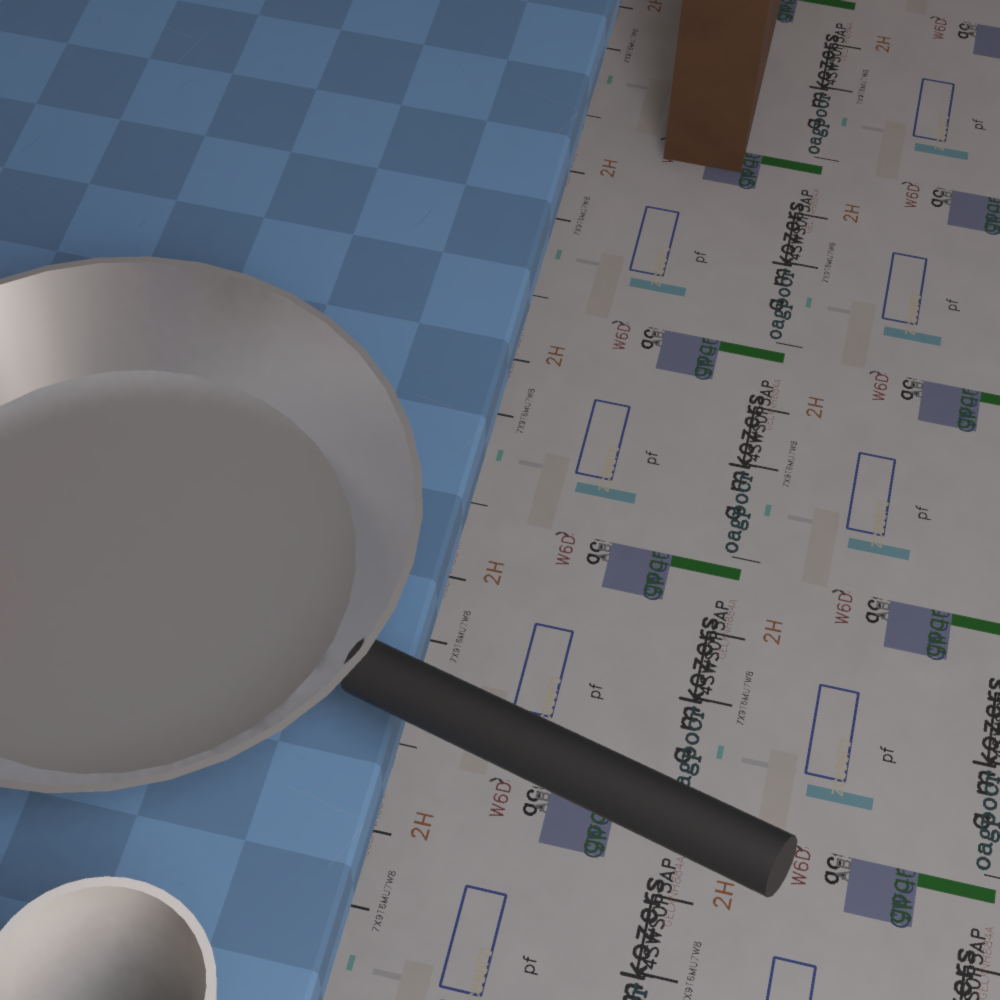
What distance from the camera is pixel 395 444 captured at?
76.4 centimetres

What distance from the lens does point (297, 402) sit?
808 millimetres

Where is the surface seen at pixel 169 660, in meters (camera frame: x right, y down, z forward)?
(-0.125, 0.061, 0.749)

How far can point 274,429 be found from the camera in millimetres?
809

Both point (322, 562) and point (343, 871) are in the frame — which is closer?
point (343, 871)

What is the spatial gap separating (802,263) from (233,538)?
1.288m

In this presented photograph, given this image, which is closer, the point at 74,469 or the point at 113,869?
the point at 113,869

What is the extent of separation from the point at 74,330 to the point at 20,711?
0.551 ft

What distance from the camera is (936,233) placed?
2.000 meters

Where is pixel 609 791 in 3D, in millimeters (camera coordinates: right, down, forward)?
(36, 97, 658)

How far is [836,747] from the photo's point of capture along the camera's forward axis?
1678 mm

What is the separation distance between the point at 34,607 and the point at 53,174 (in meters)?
0.230

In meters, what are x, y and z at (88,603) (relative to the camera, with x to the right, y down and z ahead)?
(-0.159, 0.040, 0.762)

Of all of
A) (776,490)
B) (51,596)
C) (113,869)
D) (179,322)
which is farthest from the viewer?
(776,490)

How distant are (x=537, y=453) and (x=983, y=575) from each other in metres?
0.421

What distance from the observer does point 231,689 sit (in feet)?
2.436

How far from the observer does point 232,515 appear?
786mm

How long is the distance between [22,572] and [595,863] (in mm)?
927

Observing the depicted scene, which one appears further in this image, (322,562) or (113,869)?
(322,562)

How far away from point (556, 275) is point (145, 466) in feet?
3.936

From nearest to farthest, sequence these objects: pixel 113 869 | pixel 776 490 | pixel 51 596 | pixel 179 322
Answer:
pixel 113 869, pixel 51 596, pixel 179 322, pixel 776 490

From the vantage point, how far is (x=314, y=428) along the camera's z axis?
2.640ft

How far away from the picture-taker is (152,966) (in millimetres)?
636
